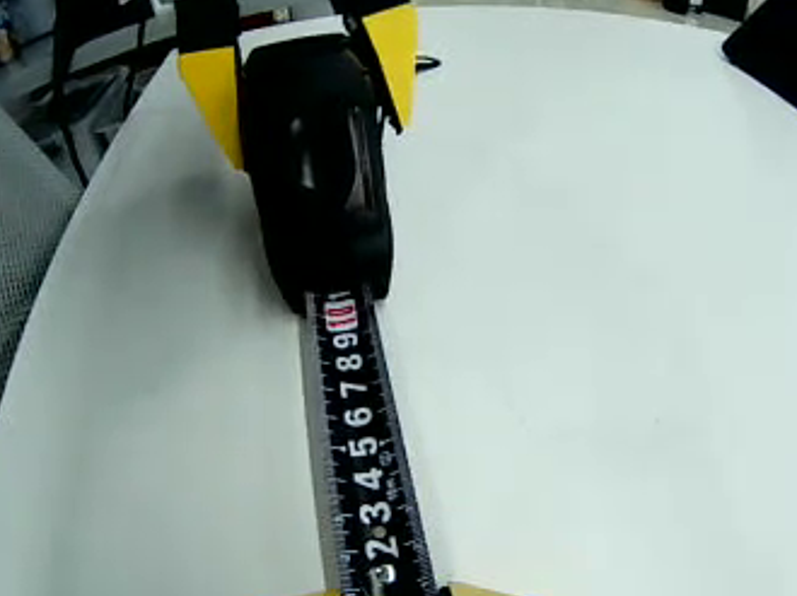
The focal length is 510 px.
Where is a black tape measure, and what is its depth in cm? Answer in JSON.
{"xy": [373, 505], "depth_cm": 12.7}
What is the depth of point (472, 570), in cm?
12.9
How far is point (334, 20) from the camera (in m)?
0.444
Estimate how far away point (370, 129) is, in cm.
15.5
